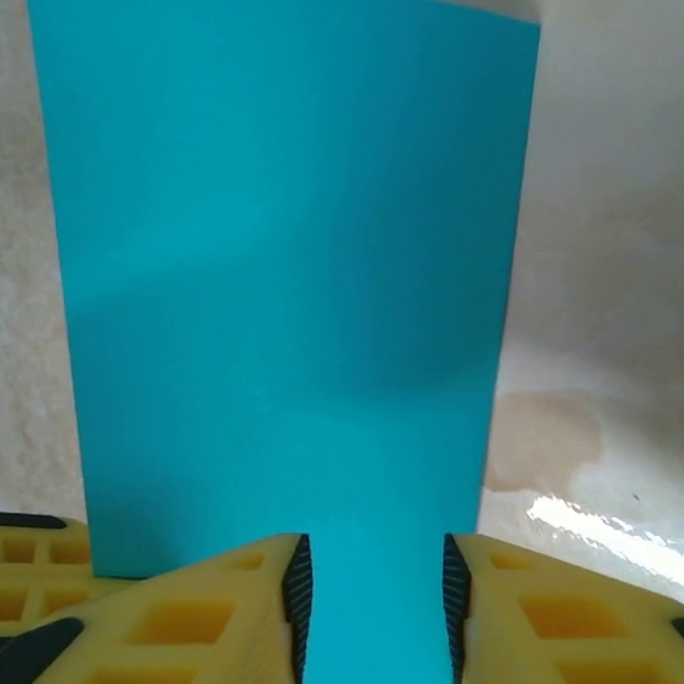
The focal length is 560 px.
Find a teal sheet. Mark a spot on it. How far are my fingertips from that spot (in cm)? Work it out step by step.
Where the fingertips would meet: at (378, 559), depth ≈ 9.3 cm
Teal sheet: at (287, 174), depth ≈ 11.2 cm
Forward = object depth - fingertip depth = 11.2 - 9.3 = 1.9 cm
Right of the fingertips ≈ -1.8 cm
Down from the fingertips ≈ -7.0 cm
Total distance = √(forward² + right² + down²) = √(1.9² + (-1.8)² + (-7.0)²) = 7.5 cm
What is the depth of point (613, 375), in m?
0.109
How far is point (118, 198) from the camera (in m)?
0.111
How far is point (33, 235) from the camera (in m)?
0.329
